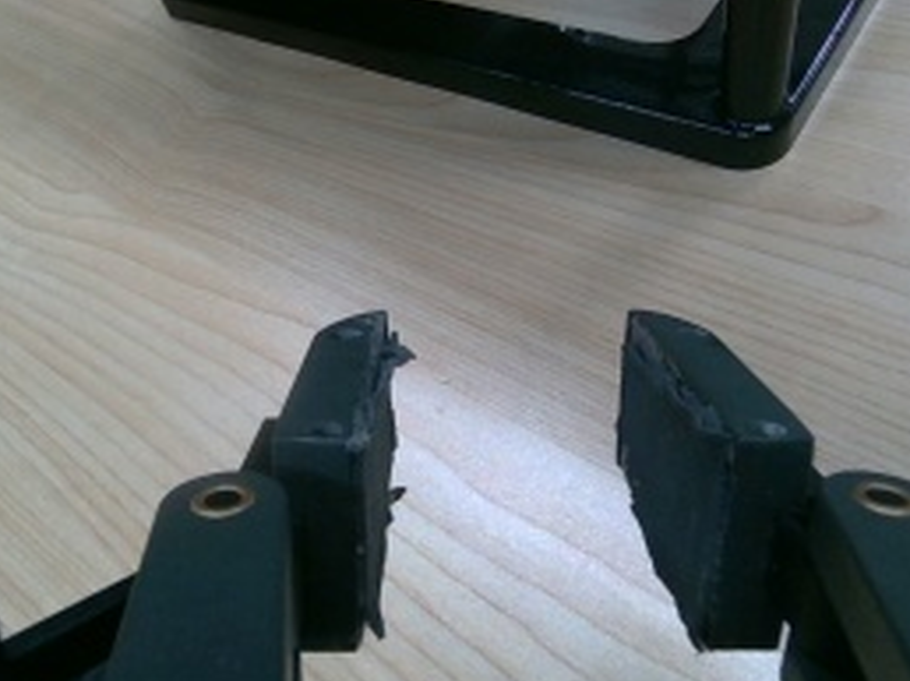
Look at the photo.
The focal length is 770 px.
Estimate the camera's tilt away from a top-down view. About 35 deg
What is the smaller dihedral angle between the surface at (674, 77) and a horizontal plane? About 1 deg
